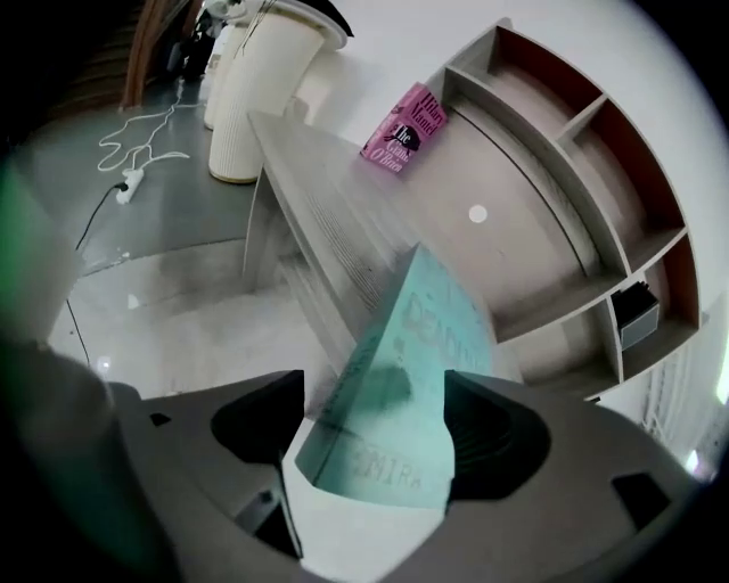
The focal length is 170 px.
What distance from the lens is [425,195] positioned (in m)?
0.484

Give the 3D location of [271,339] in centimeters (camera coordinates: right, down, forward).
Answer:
(-44.0, 21.9, 69.9)

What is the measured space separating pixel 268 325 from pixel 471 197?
91.0cm

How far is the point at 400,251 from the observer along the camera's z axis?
0.827 ft

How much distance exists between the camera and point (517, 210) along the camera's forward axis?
13.28 inches

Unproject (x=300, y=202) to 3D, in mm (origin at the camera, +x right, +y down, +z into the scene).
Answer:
(-77, -99, 172)

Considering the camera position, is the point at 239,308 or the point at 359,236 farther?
the point at 239,308

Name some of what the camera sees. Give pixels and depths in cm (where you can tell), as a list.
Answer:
- teal book (416,375): 10.4 cm
- pink book (404,128)

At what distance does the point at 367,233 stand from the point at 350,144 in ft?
1.300

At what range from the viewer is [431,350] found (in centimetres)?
11.7

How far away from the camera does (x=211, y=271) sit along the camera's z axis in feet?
1.820

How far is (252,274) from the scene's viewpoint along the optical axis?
614 mm

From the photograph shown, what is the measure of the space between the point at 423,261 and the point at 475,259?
351 mm

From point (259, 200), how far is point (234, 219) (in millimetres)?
321

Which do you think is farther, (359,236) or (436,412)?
(359,236)

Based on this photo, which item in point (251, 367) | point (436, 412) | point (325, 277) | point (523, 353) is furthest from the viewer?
point (251, 367)

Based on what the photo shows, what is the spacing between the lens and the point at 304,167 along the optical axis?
0.687 ft

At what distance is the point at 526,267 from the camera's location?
0.360 meters
